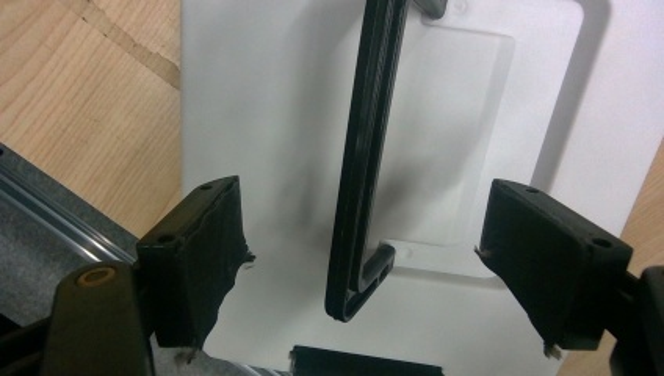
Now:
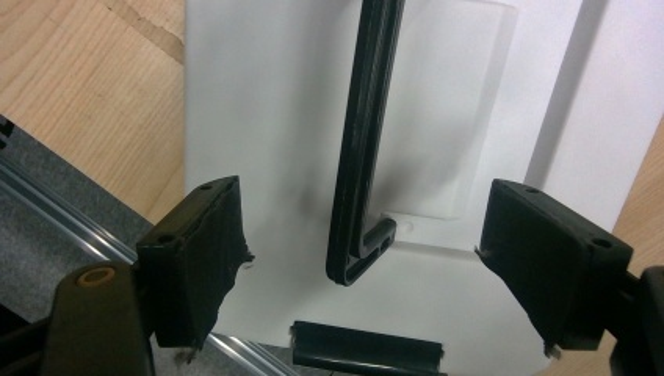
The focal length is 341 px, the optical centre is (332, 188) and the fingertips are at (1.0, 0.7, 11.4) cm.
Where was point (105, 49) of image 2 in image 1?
[101, 75]
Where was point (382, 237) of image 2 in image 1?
[381, 266]
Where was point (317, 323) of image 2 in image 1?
[318, 348]
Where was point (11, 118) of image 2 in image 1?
[7, 143]
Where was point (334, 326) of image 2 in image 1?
[336, 351]
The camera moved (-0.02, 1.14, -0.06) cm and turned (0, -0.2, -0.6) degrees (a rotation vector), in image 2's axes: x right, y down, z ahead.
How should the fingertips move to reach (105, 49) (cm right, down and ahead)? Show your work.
Same point in image 1: (101, 75)
Lens distortion: small
Without the rotation = (101, 75) rotated by (0, 0.2, 0.6) degrees = (104, 73)
Disparity in y = 73 - 49 = 24 px
Pixels from centre = 73 - 188 = -115 px
Depth = (focal length * move down - pixels from centre * move ahead) / disparity = (341 * 1.14 - (-115) * (-0.06)) / 24 = (388.74 - 6.9) / 24 = 381.84 / 24 = 15.9 cm
Right of the camera ~ -10.7 cm
Down from the camera ~ -6.6 cm
From the fingertips = (right, down, depth) - fingertips = (-10.7, -6.6, 15.9) - (1.0, 0.7, 11.4) = (-11.7, -7.3, 4.5) cm
Would closing now pinch that exact spot? no
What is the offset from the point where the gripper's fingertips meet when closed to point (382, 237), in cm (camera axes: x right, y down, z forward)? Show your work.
Same point in image 1: (381, 266)
Lens distortion: small
Without the rotation = (381, 266) rotated by (0, 0.2, 0.6) degrees = (381, 267)
Disparity in y = 267 - 237 = 30 px
Pixels from centre = 267 - 188 = 79 px
Depth = (focal length * move down - pixels from centre * move ahead) / disparity = (341 * 1.14 - 79 * (-0.06)) / 30 = (388.74 - (-4.74)) / 30 = 393.48 / 30 = 13.1 cm
Right of the camera = (x - centre x) * depth / focal length = (382 - 332) * 13.1 / 341 = 1.9 cm
Down from the camera = (y - centre y) * depth / focal length = (237 - 188) * 13.1 / 341 = 1.9 cm
From the fingertips = (right, down, depth) - fingertips = (1.9, 1.9, 13.1) - (1.0, 0.7, 11.4) = (0.9, 1.2, 1.7) cm
Would closing now pinch that exact spot? maybe
